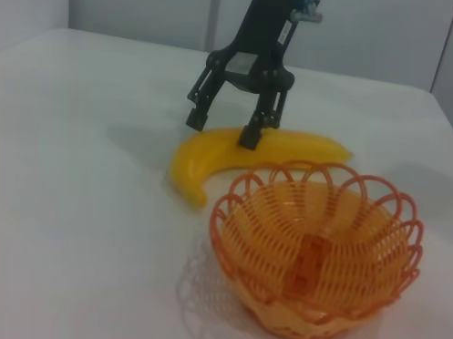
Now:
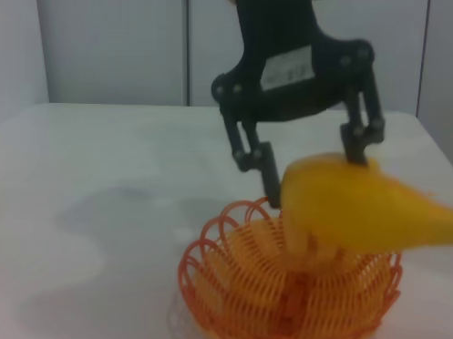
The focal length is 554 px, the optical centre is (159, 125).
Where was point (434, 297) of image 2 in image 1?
[439, 276]
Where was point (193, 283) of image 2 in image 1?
[220, 235]
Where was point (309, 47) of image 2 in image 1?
moved
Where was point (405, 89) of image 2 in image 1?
[424, 65]
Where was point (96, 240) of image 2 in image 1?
[118, 177]
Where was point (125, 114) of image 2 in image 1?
[145, 52]
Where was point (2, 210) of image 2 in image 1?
[26, 134]
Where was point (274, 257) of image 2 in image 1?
[293, 218]
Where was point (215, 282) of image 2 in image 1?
[238, 236]
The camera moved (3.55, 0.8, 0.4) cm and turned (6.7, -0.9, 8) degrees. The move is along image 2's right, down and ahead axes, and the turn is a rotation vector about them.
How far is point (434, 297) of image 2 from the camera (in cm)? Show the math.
Match in image 1: (439, 276)
Lens distortion: small
Without the rotation = (439, 276) rotated by (-6.7, 0.9, -8) degrees = (484, 306)
Disparity in x = 484 - 434 = 50 px
Pixels from centre = 484 - 159 = 325 px
Depth = (focal length · move right - pixels from centre · move ahead) / disparity = (554 · 3.55 - 325 · 0.4) / 50 = (1966.7 - 130) / 50 = 1836.7 / 50 = 36.7 cm
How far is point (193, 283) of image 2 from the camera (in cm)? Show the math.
Match in image 1: (220, 235)
Lens distortion: small
Without the rotation = (220, 235) rotated by (-6.7, 0.9, -8) degrees = (251, 294)
Disparity in x = 251 - 193 = 58 px
Pixels from centre = 251 - 159 = 92 px
Depth = (focal length · move right - pixels from centre · move ahead) / disparity = (554 · 3.55 - 92 · 0.4) / 58 = (1966.7 - 36.8) / 58 = 1929.9 / 58 = 33.3 cm
